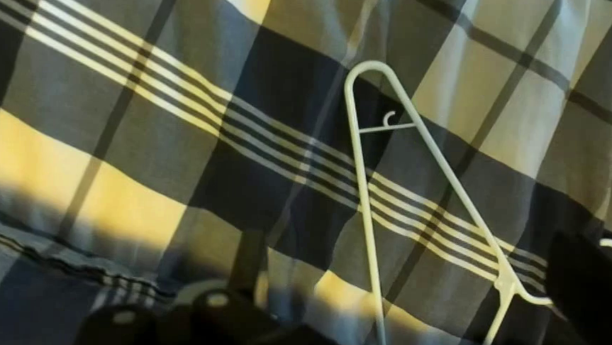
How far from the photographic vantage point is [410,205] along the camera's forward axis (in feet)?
1.474

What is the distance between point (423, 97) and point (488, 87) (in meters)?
0.053

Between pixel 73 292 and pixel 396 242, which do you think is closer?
pixel 73 292

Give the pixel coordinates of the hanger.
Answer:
[508,282]

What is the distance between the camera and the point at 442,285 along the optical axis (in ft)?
1.517

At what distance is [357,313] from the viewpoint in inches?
18.23

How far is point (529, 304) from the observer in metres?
0.475

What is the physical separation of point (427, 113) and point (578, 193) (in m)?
0.160

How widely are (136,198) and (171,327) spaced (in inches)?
12.46

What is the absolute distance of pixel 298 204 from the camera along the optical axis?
42.8cm

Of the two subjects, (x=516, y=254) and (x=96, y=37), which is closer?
(x=96, y=37)

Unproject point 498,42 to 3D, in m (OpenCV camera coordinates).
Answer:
(0.153, -0.103, 0.416)

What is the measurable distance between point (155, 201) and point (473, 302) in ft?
0.960

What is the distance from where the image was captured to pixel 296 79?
409 millimetres

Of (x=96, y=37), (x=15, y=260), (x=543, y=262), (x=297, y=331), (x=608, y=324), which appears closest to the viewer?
(x=297, y=331)

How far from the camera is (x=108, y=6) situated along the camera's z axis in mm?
386

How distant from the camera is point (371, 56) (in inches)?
16.38

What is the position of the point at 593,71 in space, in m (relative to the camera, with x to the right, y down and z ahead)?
(0.239, -0.084, 0.436)
